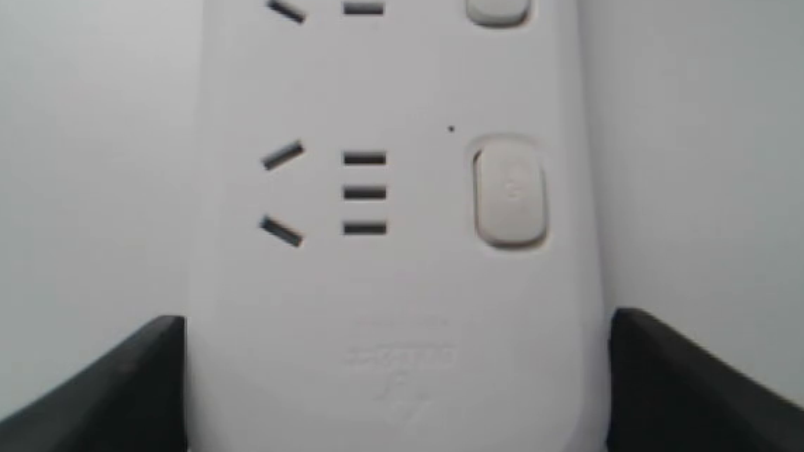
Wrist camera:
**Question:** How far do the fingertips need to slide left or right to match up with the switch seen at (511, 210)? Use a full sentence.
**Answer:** The sideways correction needed to align the end effector with the switch seen at (511, 210) is 1.7 centimeters right.

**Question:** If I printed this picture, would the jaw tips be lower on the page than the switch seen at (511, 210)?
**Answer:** Yes.

